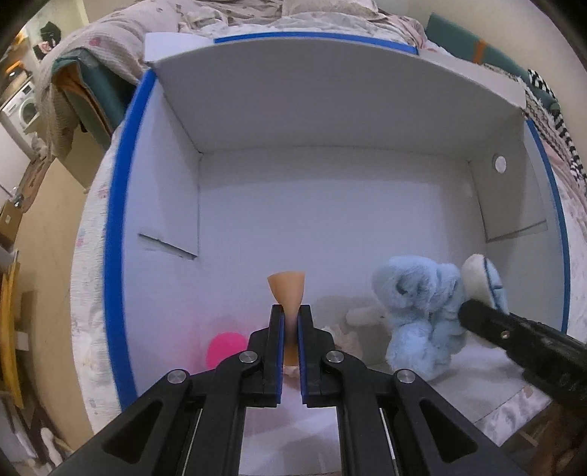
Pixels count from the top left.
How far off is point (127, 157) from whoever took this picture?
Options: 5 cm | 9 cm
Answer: 9 cm
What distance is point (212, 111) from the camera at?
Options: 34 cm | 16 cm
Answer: 16 cm
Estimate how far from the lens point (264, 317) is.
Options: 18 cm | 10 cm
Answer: 18 cm
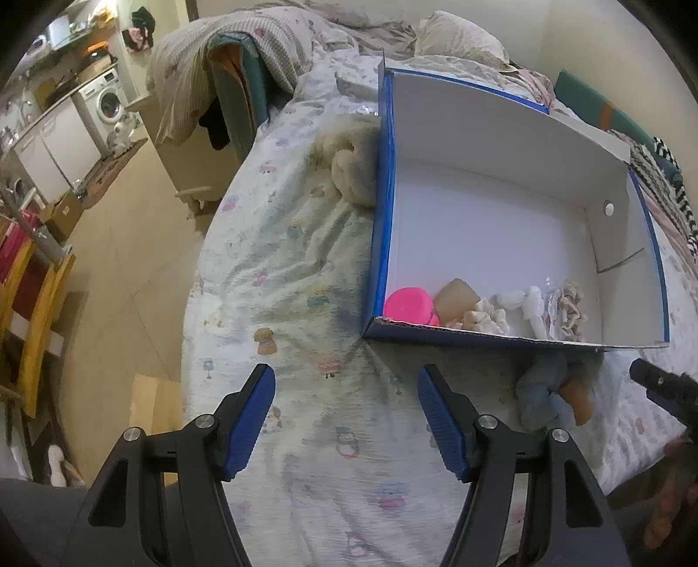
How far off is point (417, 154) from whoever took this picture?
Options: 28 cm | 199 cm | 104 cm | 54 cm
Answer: 28 cm
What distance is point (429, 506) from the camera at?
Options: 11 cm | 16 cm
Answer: 16 cm
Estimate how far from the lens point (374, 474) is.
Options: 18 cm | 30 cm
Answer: 18 cm
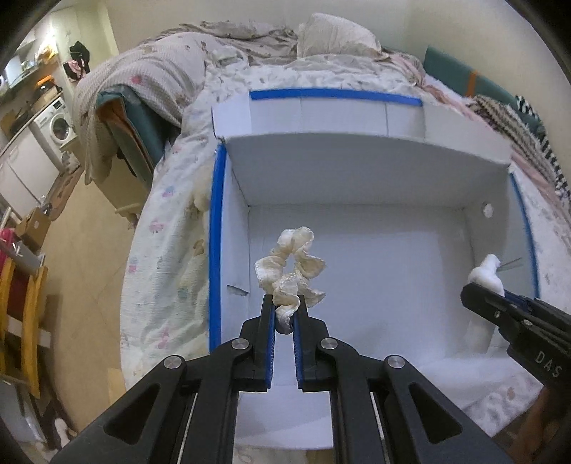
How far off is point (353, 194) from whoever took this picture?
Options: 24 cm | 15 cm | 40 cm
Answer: 24 cm
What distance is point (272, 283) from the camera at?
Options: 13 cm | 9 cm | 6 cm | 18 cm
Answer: 13 cm
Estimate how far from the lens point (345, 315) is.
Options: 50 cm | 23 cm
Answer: 23 cm
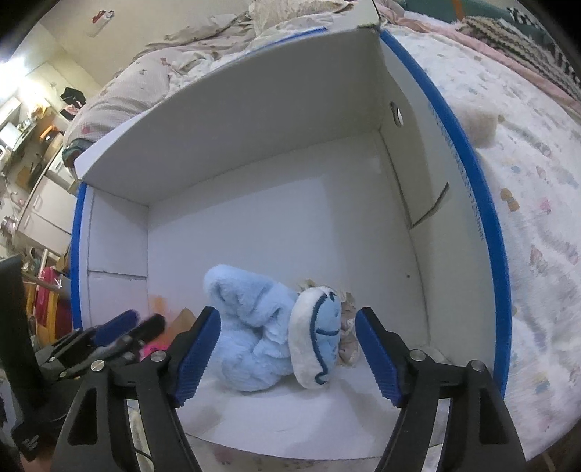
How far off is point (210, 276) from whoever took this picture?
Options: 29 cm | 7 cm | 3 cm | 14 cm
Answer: 14 cm
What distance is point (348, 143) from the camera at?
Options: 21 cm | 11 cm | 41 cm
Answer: 21 cm
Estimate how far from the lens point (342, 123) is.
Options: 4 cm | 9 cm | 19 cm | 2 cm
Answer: 19 cm
